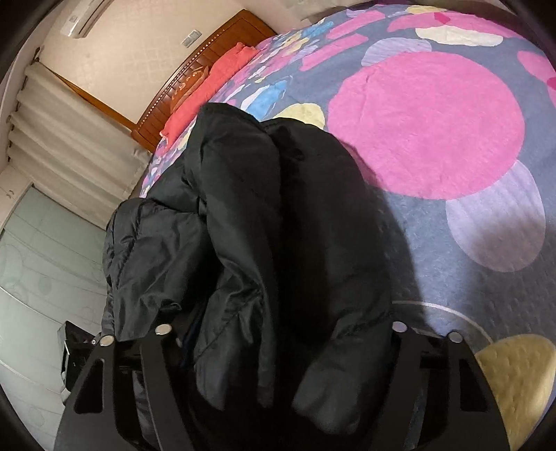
depth reading for point (235, 177) (cm) = 8.8
point (421, 210) depth (from camera) (cm) = 9.0
camera depth of point (381, 257) (cm) = 8.5
point (296, 239) camera depth (cm) = 9.0
point (210, 157) range from camera (cm) = 8.9
point (246, 165) distance to camera (cm) = 9.1
distance camera to point (311, 343) (cm) = 7.2
